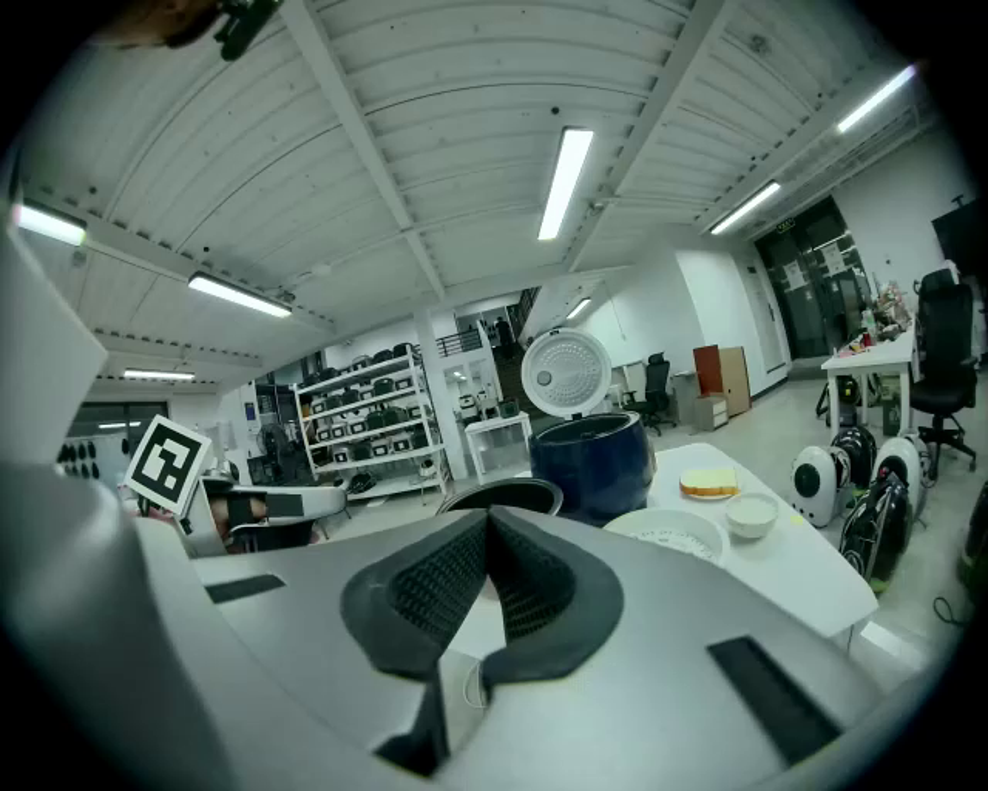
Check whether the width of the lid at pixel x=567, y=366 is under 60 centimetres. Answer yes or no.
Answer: Yes
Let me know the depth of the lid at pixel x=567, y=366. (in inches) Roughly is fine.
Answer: 27 inches
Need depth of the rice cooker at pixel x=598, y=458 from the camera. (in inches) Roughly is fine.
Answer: 16 inches
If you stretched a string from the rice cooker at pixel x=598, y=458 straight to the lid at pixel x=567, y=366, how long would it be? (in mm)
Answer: 350 millimetres
